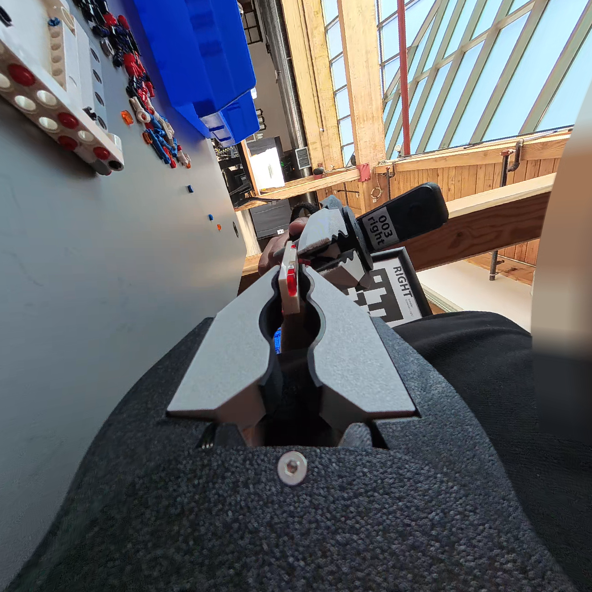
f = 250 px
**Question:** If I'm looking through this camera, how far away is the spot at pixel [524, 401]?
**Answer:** ~19.7 centimeters

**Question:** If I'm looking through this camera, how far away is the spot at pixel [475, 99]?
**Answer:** ~406.8 centimeters

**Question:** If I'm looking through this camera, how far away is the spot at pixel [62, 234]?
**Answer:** ~9.5 centimeters

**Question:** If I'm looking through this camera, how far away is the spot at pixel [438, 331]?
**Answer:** ~29.7 centimeters

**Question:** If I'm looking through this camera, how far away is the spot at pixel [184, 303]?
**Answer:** ~18.3 centimeters

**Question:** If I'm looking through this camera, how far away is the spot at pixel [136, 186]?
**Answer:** ~16.1 centimeters

